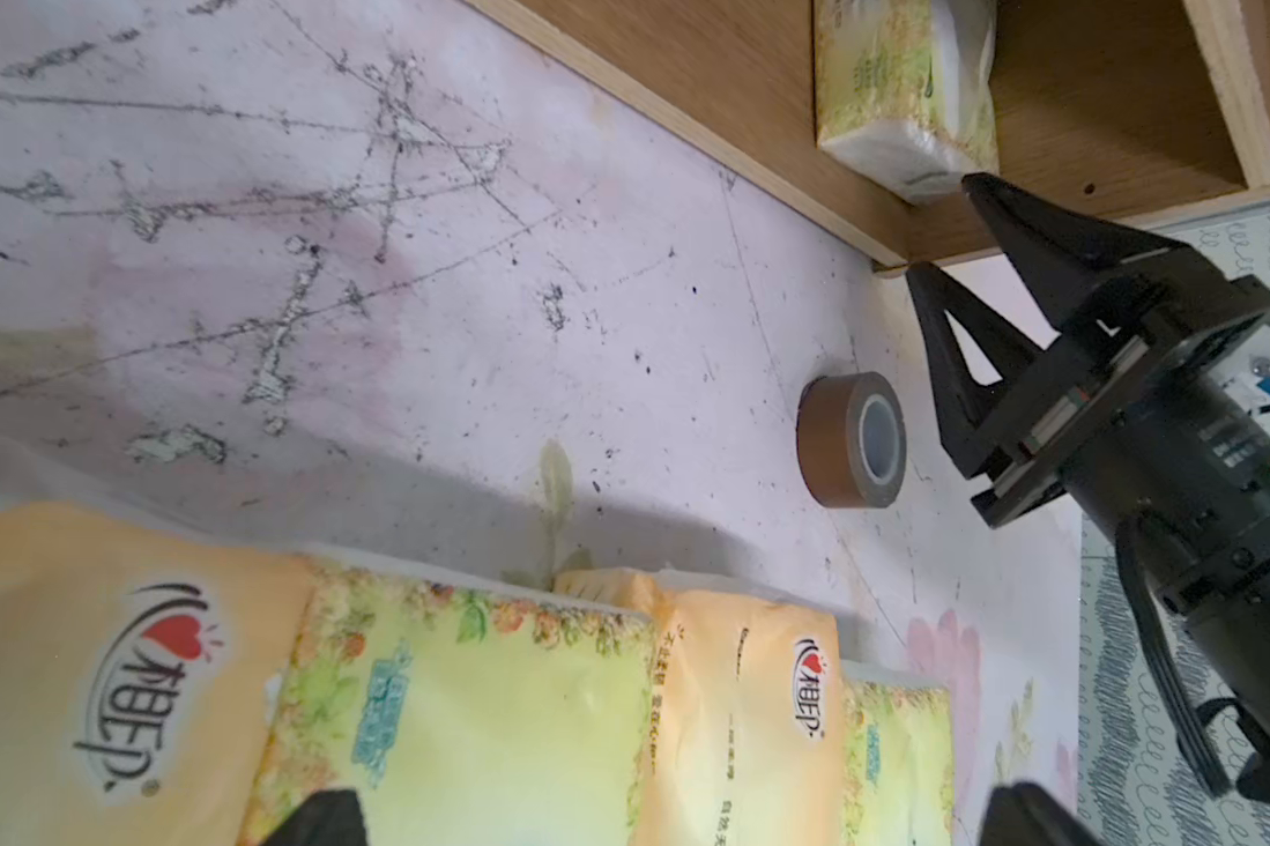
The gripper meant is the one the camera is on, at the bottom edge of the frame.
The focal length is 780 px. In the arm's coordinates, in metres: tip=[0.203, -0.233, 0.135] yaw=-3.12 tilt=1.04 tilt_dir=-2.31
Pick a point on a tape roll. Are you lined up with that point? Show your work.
Tape roll: at (846, 412)
Going straight down, the gripper lands at: (389, 752)
Gap right in the picture ≈ 0.215 m
Gap up in the picture ≈ 0.090 m
Picture right, in the arm's axes = (cos(yaw), sin(yaw)) = (cos(-3.12), sin(-3.12)) = (-1.000, -0.022)
Picture up, in the arm's axes = (-sin(yaw), cos(yaw)) = (0.022, -1.000)
Move = gap right × picture right + gap up × picture up = 0.215 × (-1.000, -0.022) + 0.090 × (0.022, -1.000) = (-0.213, -0.095) m
Goal = tip + move = (0.203, -0.233) + (-0.213, -0.095) = (-0.010, -0.328) m
Length of the move = √((-0.213)² + (-0.095)²) = 0.233 m
Lined up (within 0.02 m)? 0.233 ≥ 0.02, so no
